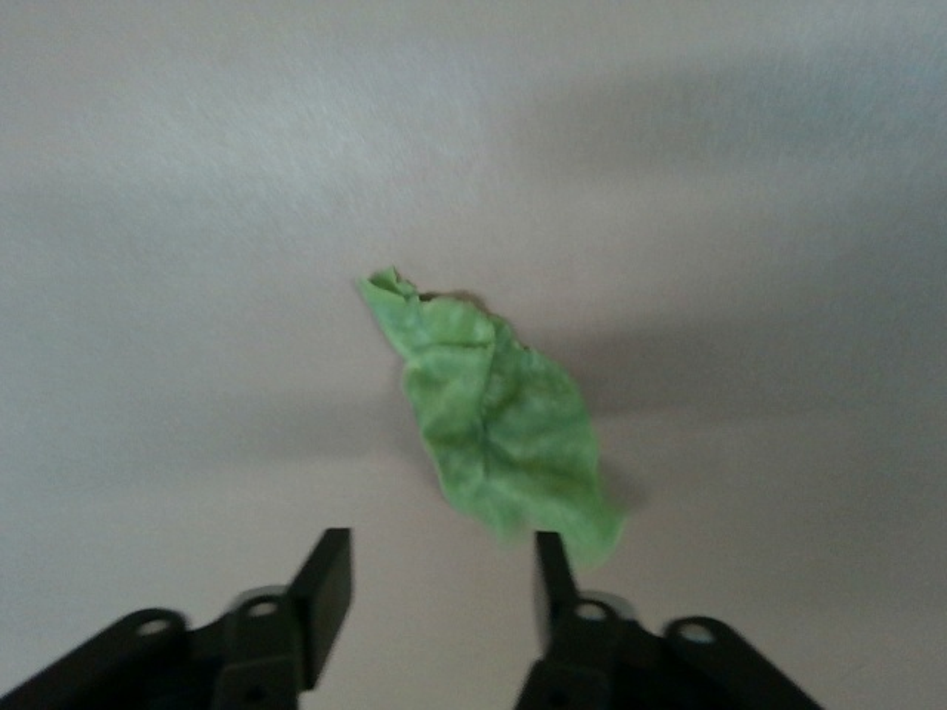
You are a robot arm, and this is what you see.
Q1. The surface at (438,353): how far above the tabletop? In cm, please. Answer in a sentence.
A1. Relative to the tabletop, the height of the surface at (438,353) is 1.5 cm.

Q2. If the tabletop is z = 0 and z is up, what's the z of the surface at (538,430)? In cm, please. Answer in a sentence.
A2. The surface at (538,430) is 1.7 cm above the tabletop.

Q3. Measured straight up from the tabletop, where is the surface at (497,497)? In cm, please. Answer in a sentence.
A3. Relative to the tabletop, the height of the surface at (497,497) is 2.5 cm.

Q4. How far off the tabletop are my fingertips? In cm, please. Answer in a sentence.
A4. To bring its tips level with the tabletop, the hand must descend 10.3 cm.

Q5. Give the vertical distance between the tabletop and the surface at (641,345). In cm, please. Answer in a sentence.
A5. Relative to the tabletop, the height of the surface at (641,345) is 0.0 cm.

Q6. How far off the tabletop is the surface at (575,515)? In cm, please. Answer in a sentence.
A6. Measured up from the tabletop, the surface at (575,515) is at 2.0 cm.

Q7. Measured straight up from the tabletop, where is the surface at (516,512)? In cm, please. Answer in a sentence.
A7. The surface at (516,512) is 2.0 cm above the tabletop.

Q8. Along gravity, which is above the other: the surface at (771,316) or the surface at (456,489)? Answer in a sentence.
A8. Of the surface at (771,316) and the surface at (456,489), the surface at (456,489) is higher.

